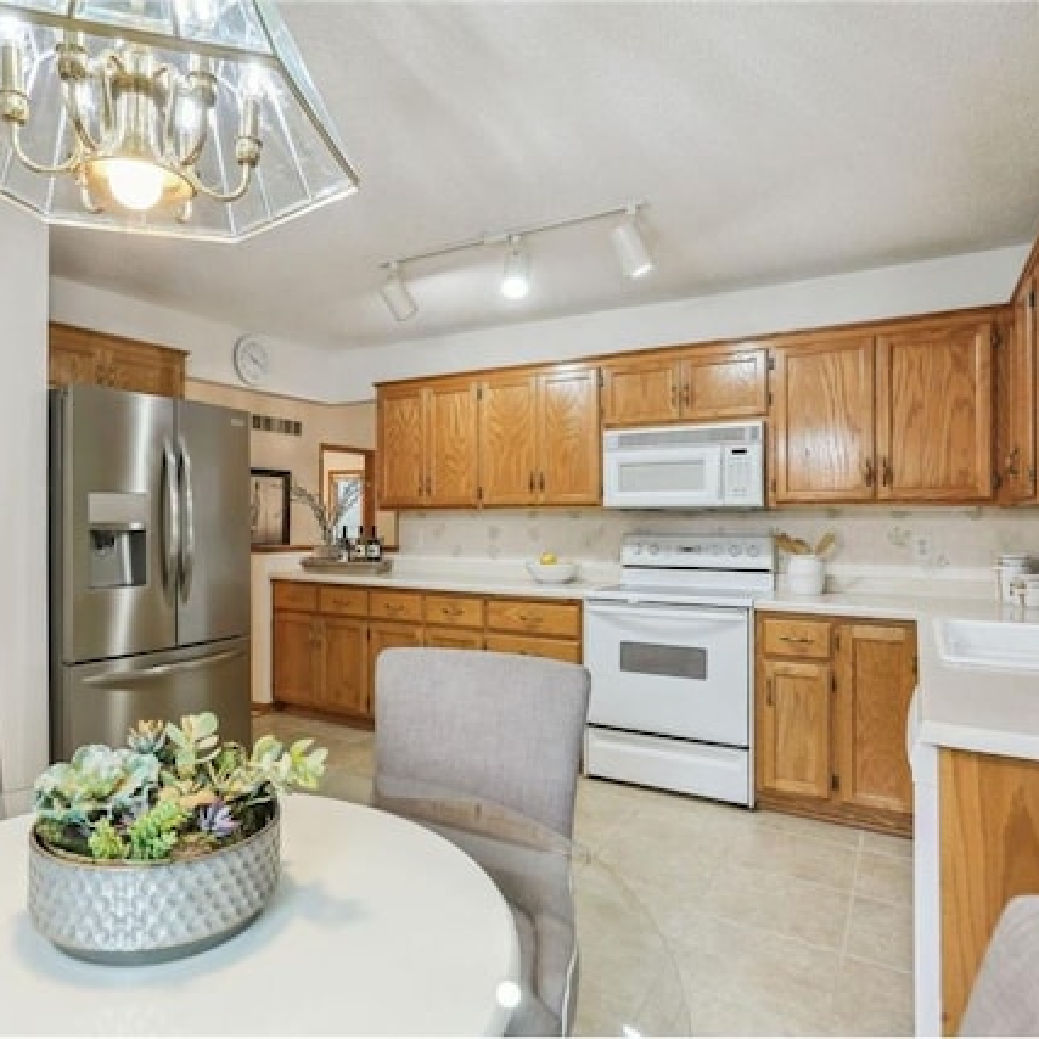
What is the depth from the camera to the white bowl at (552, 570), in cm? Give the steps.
Opposite edges: (528, 569), (578, 572)
Actual size parallel to the image plane ≈ 27.6 cm
Size in the image = √((578 - 528)² + (572 - 569)²) = 50 px
Focal length ≈ 710 px
Depth = focal length × actual size / size in the image = 710 × 27.6 / 50 = 391.9 cm
